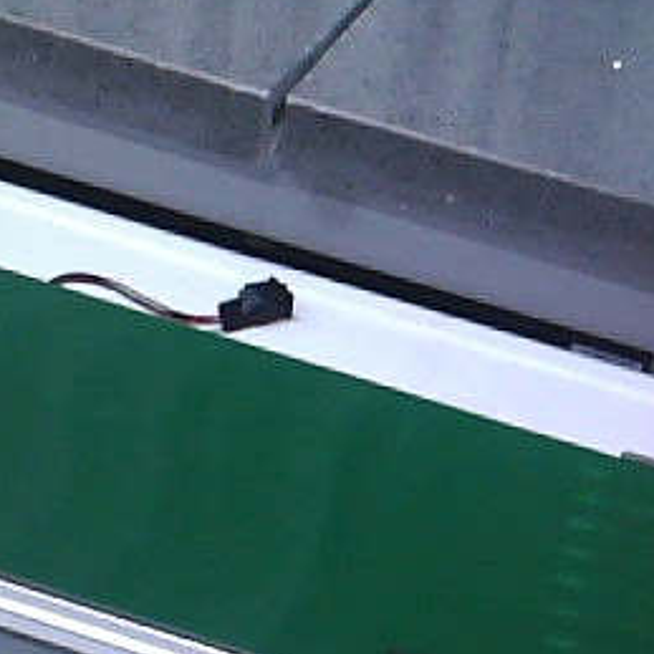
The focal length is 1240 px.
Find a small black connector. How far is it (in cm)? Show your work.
Pixel: (261, 301)
Edges: (220, 313), (291, 295)
Apparent span = √((291 − 220)² + (313 − 295)²) = 73 px
Actual span ≈ 3.7 cm
Distance from the camera = focal length × actual span ÷ apparent span = 1240 × 3.7 ÷ 73 = 62.8 cm
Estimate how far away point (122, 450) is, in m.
0.430
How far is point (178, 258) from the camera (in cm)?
66.0
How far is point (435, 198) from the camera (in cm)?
62.0
